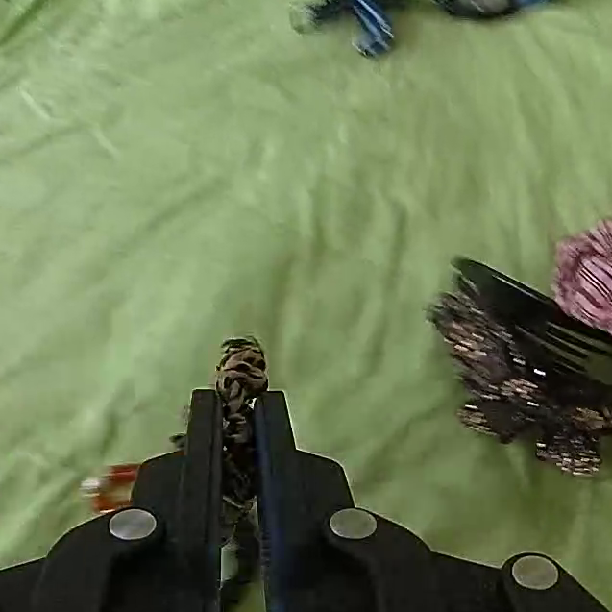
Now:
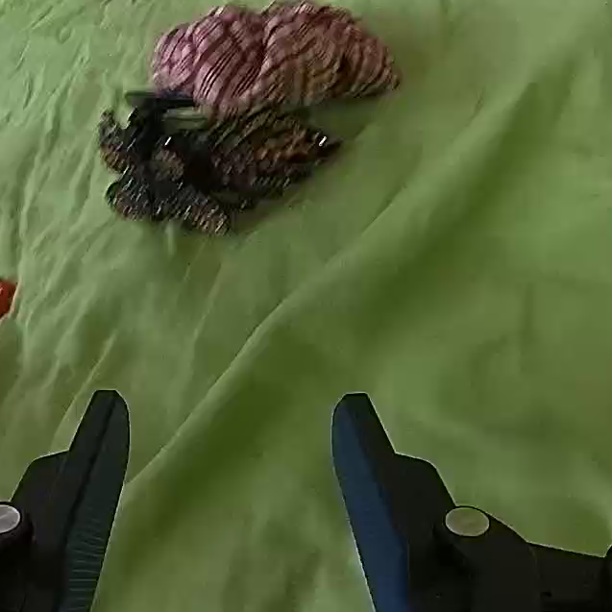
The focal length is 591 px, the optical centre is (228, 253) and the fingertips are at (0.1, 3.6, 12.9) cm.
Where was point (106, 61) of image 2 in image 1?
[374, 161]
